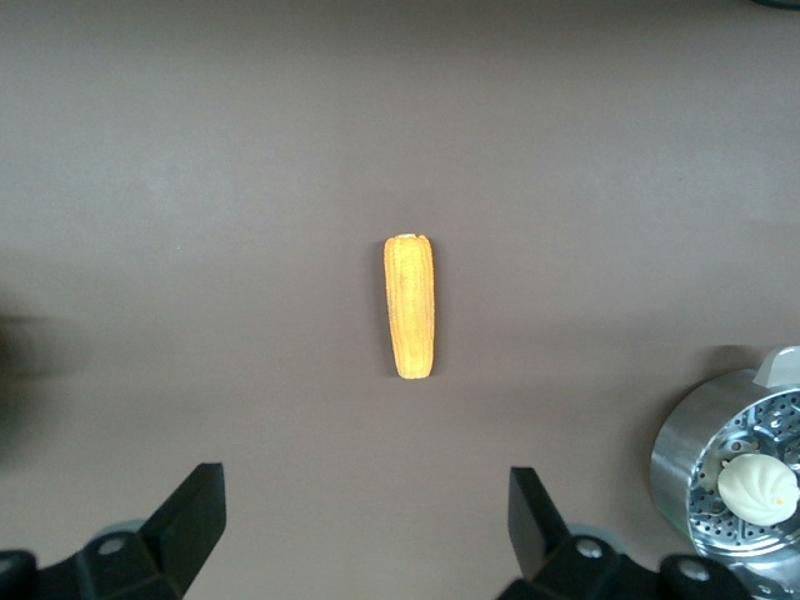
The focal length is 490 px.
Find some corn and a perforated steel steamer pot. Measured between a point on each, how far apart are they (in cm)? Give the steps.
Corn: at (406, 253), depth ≈ 49.8 cm
Perforated steel steamer pot: at (718, 431), depth ≈ 49.0 cm
Gap across the image ≈ 36.7 cm
Depth gap = 49.8 - 49.0 = 0.8 cm
Total distance = √(gap across the image² + depth gap²) = √(36.7² + 0.8²) = 36.7 cm
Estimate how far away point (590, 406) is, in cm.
56.8
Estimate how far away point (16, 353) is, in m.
0.547
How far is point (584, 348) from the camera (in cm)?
55.8
